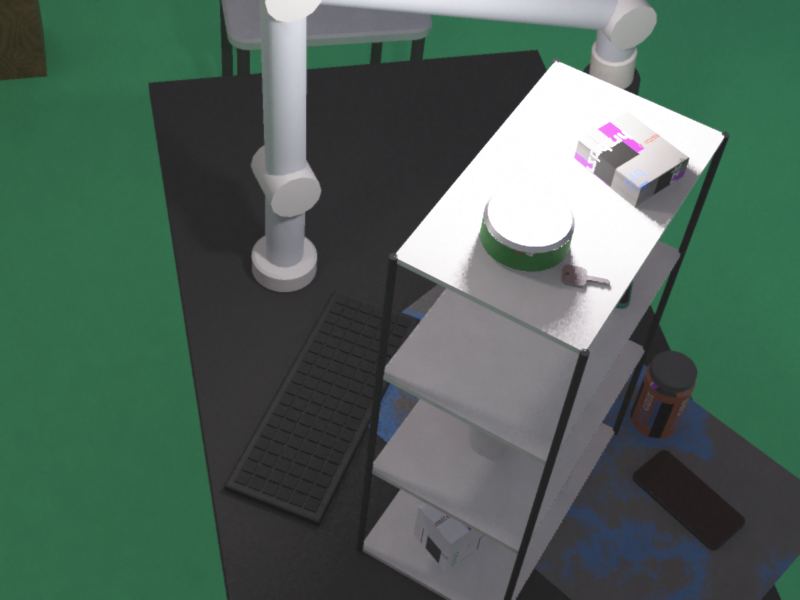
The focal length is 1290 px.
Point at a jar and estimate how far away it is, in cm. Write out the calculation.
Location: (663, 394)
Opposite edges: (641, 385), (686, 403)
Size in the image = sqrt((686 - 641)**2 + (403 - 385)**2) = 48 px
Real size ~ 6.2 cm
Distance = focal length * real size / size in the image = 1290 * 6.2 / 48 = 166.6 cm
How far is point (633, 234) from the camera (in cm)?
122.6
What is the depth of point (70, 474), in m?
2.527
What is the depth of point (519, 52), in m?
2.245
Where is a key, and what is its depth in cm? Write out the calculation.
Location: (579, 277)
Opposite edges: (562, 273), (609, 283)
Size in the image = sqrt((609 - 562)**2 + (283 - 273)**2) = 48 px
Real size ~ 4.3 cm
Distance = focal length * real size / size in the image = 1290 * 4.3 / 48 = 115.6 cm
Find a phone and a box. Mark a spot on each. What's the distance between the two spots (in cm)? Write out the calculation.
Phone: pixel (689, 499), depth ~ 167.8 cm
Box: pixel (631, 158), depth ~ 125.3 cm
Gap across the image ~ 42.4 cm
Depth gap = 167.8 - 125.3 = 42.5 cm
Distance = sqrt(gap across the image**2 + depth gap**2) = sqrt(42.4**2 + 42.5**2) = 60.0 cm
